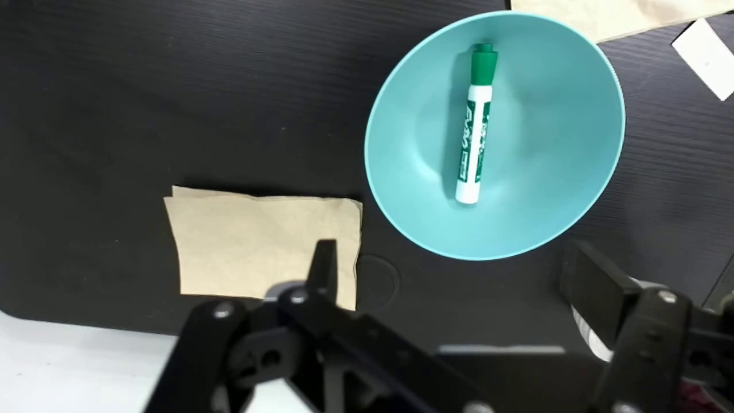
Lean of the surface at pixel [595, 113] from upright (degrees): 24
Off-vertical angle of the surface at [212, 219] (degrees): 86
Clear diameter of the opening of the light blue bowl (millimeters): 162
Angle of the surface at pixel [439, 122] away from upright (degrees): 89
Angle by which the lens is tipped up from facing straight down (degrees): 25
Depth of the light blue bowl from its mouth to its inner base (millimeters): 60
